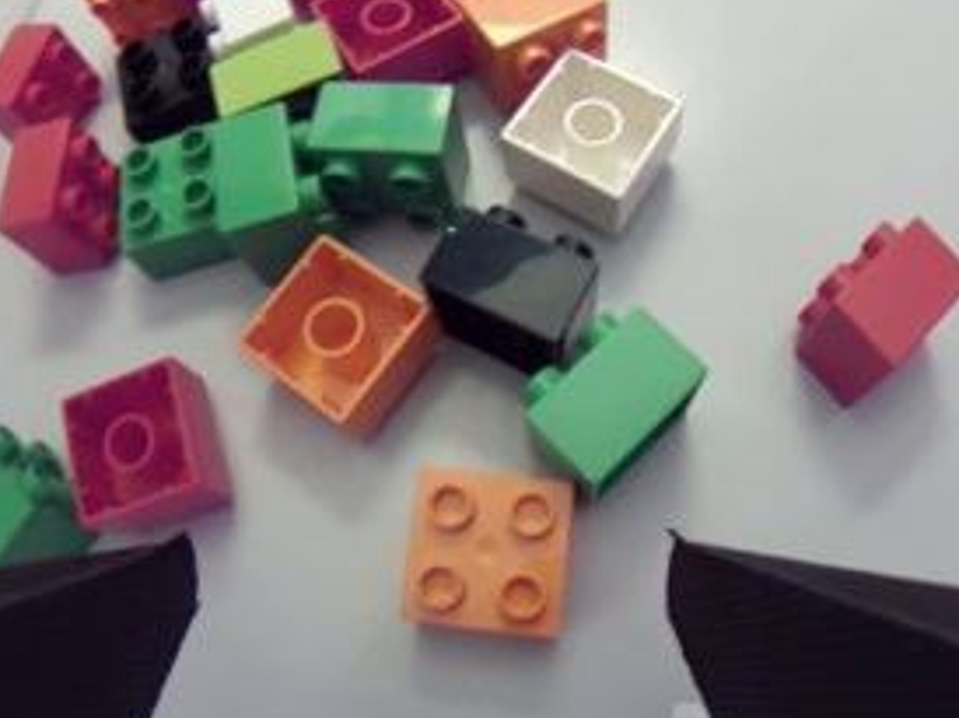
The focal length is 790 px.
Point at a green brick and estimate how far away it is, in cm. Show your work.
Location: (607, 408)
Edges: (546, 458), (669, 334)
Size in pixels = √((669 - 546)² + (458 - 334)²) = 175 px
Actual size ≈ 3.3 cm
Distance from the camera = focal length × actual size / size in pixels = 790 × 3.3 / 175 = 14.9 cm
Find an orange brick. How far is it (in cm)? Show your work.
Location: (488, 534)
Edges: (412, 542), (565, 562)
Size in pixels = √((565 - 412)² + (562 - 542)²) = 154 px
Actual size ≈ 3.0 cm
Distance from the camera = focal length × actual size / size in pixels = 790 × 3.0 / 154 = 15.4 cm
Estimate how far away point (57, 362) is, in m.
0.204
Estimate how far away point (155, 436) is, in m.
0.169
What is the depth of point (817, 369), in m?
0.166
